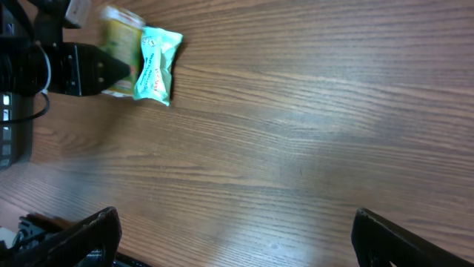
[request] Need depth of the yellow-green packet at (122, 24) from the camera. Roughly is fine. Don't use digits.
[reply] Three hundred eighty millimetres
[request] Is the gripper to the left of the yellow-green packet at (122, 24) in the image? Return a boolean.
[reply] False
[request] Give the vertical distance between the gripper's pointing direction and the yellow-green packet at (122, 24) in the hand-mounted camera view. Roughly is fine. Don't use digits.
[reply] Up: sixty-nine millimetres
